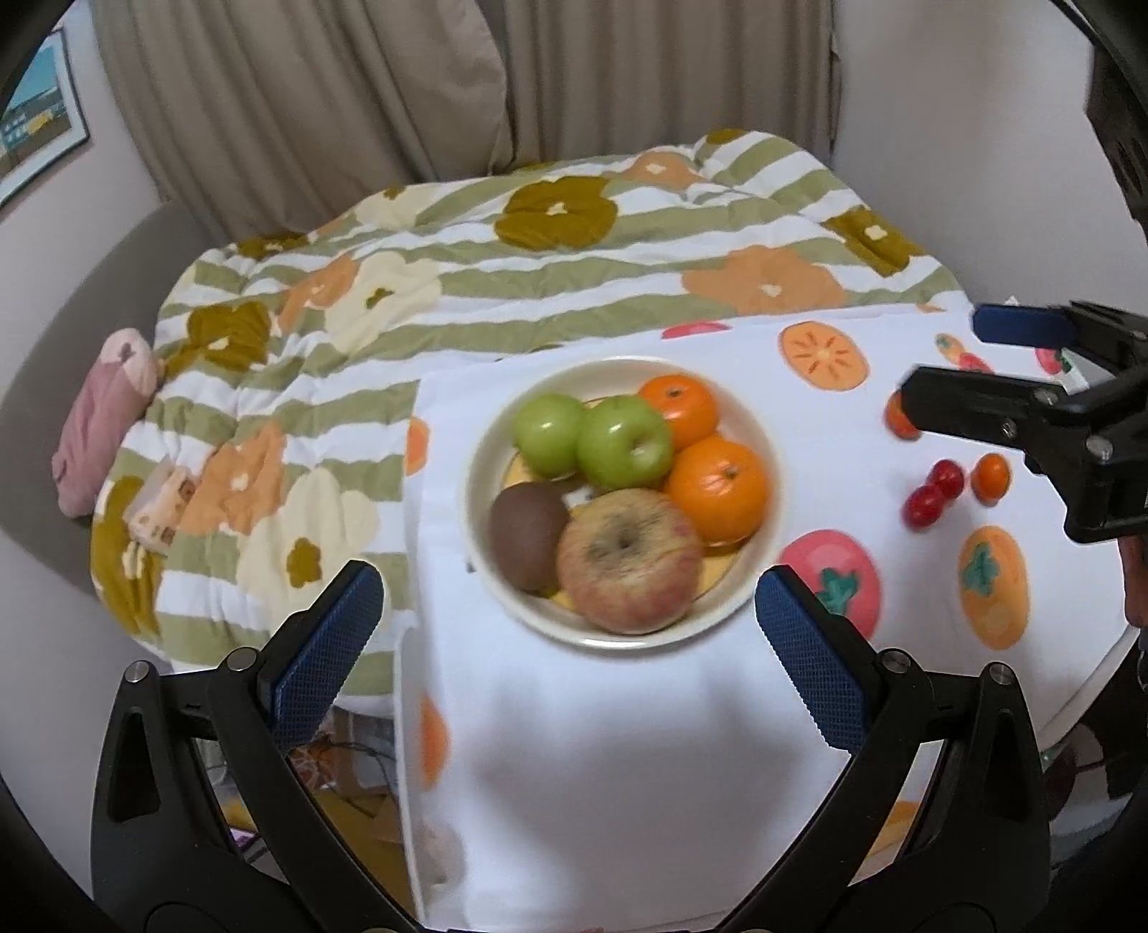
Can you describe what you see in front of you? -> A bowl of fruit, with green apples, oranges, a mottled red apple and a brown fruit, sits on a table covered by a white cloth with a fruit print. A few small red and orange fruits lie on the cloth to the right, near another gripper. Behind the table is a bed with a striped, flowery quilt, in front of beige curtains.
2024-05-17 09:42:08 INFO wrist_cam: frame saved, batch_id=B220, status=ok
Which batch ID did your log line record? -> B220
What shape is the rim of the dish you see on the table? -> Round
Depth reading at the bowl at (761, 442)? -> 25.8cm, roughly.
What distance separates the thing at (610, 754) from the camera? -> 19.0cm.
To grasp the mottled red apple at (628, 560), what opening width is needed? -> Best guess: 6.8cm.
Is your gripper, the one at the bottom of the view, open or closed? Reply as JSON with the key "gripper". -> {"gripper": "open"}
